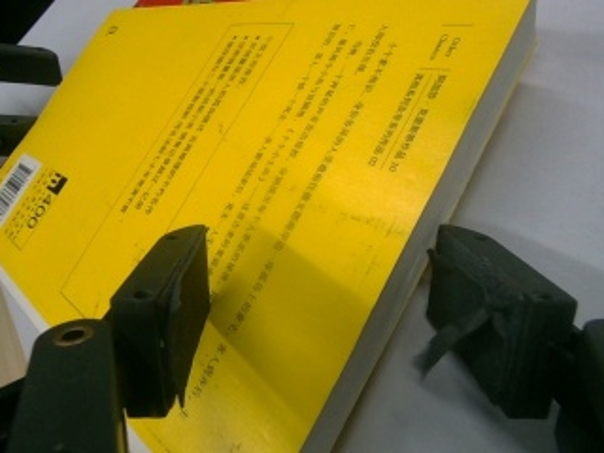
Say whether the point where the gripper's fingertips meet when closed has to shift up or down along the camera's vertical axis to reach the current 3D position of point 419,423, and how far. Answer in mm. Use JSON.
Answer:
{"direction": "down", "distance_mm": 41}

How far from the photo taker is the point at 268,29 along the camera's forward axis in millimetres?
158

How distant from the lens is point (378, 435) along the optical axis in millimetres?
103

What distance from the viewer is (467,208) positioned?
0.107 meters

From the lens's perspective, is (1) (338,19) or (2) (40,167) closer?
(1) (338,19)

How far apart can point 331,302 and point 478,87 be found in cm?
5.7

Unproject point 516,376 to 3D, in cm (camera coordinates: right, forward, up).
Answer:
(3.6, 7.0, -2.5)

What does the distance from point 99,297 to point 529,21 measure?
0.147m

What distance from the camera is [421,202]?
0.088m

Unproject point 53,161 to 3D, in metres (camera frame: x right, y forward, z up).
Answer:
(-0.120, 0.191, 0.031)

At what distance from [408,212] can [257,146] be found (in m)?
0.056

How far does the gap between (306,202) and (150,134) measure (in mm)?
98

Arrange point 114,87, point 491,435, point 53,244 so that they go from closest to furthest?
point 491,435, point 53,244, point 114,87

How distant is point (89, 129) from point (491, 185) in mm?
172

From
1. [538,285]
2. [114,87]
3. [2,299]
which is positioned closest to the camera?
[538,285]

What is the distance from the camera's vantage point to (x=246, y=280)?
0.325 ft

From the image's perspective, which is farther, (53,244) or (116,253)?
(53,244)

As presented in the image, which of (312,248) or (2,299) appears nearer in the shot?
(312,248)

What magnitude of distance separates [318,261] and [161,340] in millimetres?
38

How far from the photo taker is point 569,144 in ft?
0.367

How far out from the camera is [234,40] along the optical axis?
16.6cm

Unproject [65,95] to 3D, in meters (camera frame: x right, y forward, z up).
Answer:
(-0.126, 0.211, 0.070)

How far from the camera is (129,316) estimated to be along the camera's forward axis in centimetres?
6.7

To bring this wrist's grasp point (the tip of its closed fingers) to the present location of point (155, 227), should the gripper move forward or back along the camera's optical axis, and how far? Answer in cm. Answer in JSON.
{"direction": "forward", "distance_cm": 2.4}

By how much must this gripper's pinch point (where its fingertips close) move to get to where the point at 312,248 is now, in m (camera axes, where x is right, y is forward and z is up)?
(-0.001, -0.018, 0.002)

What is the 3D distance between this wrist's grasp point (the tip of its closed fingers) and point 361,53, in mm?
57

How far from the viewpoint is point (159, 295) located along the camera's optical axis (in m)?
0.071
